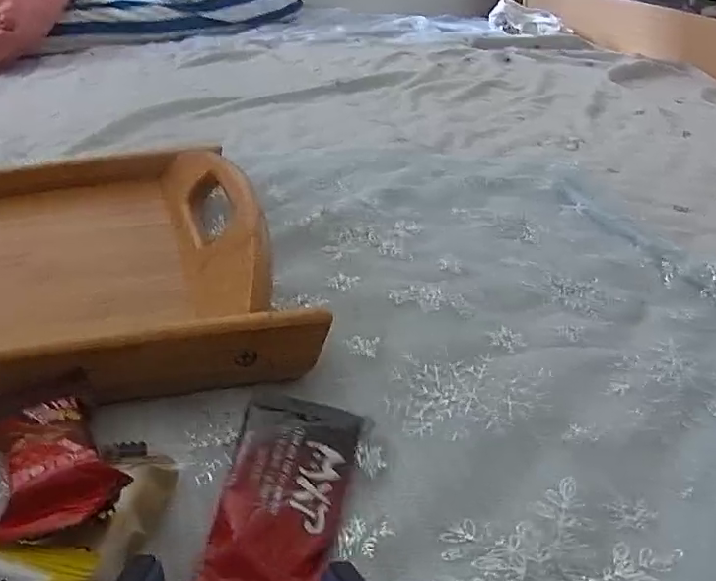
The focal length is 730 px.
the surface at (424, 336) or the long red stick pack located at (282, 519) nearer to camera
the long red stick pack located at (282, 519)

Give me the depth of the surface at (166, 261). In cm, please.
approximately 34.2 centimeters

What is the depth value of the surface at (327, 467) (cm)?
approximately 18.3 centimeters

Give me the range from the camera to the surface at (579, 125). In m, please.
approximately 0.668 meters

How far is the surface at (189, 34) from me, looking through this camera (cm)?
approximately 127.6 centimeters

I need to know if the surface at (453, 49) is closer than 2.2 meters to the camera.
yes

